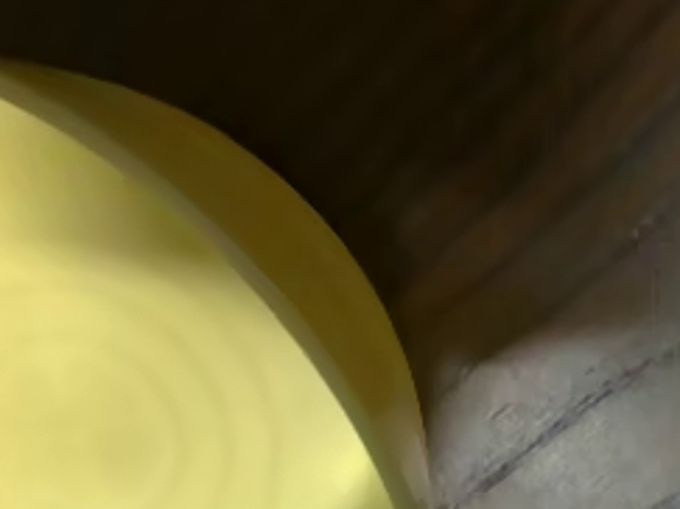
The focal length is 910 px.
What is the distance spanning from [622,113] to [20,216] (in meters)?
0.079

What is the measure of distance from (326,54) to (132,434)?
0.209 ft

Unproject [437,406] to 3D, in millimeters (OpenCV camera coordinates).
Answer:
(13, 20, 120)

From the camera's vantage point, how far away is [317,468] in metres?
0.128

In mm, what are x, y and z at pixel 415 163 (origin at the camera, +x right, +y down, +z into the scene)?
(9, -11, 110)

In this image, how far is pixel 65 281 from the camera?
0.129 metres

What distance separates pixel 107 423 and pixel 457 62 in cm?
7.3

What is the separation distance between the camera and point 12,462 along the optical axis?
140 millimetres

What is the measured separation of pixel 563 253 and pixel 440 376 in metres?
0.023

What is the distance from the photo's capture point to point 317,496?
0.129m

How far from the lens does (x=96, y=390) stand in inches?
5.28

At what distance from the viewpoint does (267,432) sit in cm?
12.9

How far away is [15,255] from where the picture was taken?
128 millimetres

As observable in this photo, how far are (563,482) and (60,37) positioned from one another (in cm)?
8.6

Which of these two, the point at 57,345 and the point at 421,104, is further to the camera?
the point at 57,345

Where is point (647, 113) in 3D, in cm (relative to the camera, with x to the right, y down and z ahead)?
(3.5, -1.6, 10.2)

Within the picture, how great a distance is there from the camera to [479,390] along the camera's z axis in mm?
118

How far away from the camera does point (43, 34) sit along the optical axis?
0.378ft

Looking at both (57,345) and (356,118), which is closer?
(356,118)

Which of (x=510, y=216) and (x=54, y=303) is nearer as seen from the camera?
(x=510, y=216)

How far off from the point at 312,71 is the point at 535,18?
27mm
